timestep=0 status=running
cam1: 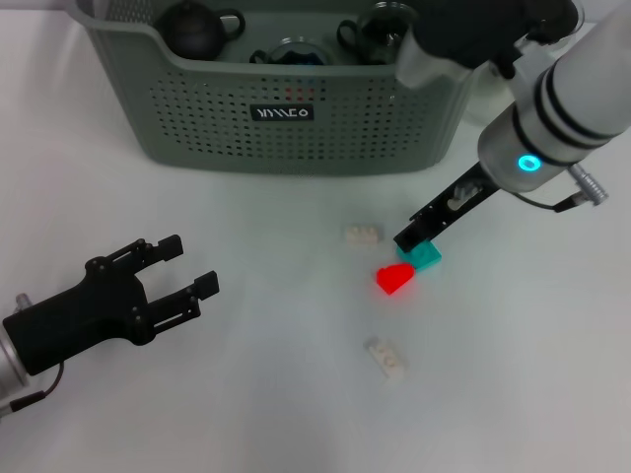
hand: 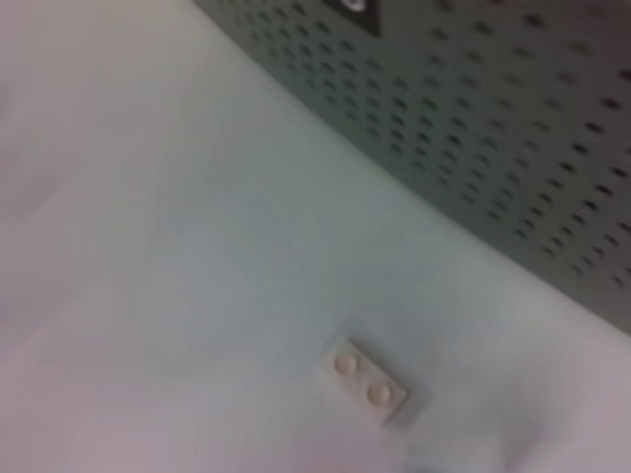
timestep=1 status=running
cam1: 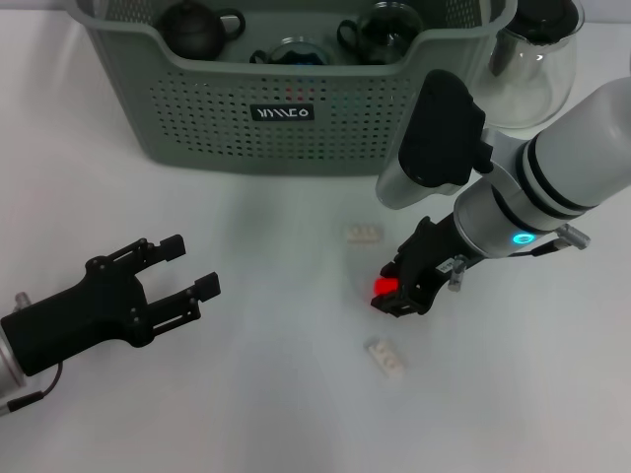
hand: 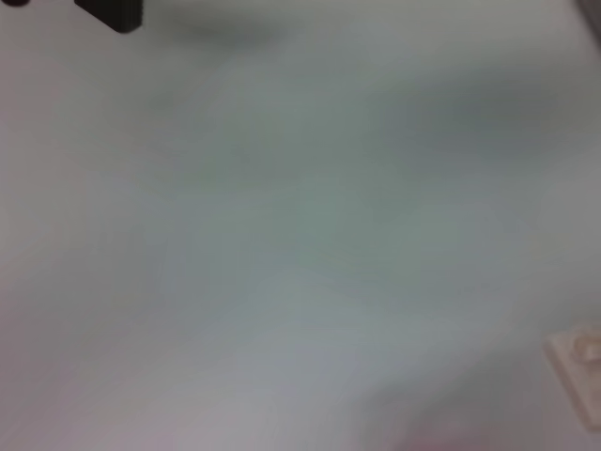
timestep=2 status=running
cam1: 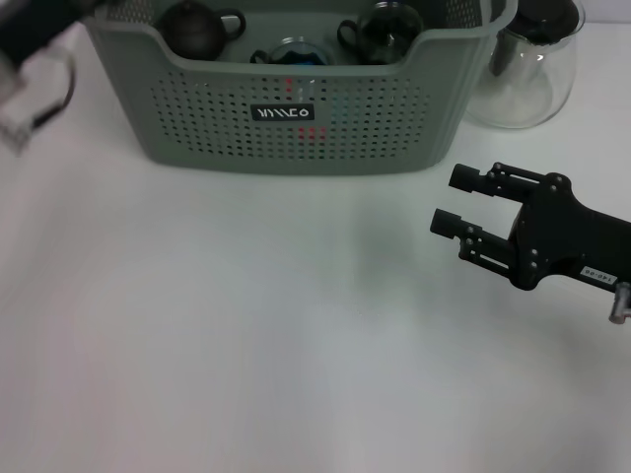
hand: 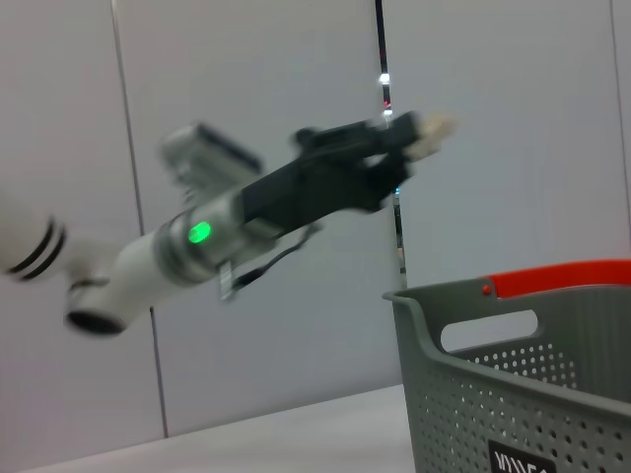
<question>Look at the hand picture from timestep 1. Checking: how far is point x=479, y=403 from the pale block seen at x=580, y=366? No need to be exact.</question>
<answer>~4 cm</answer>
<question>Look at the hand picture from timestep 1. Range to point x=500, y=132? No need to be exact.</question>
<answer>~24 cm</answer>
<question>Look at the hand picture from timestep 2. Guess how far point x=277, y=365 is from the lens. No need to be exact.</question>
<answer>~86 cm</answer>
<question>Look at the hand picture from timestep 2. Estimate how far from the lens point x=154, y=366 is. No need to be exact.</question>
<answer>~80 cm</answer>
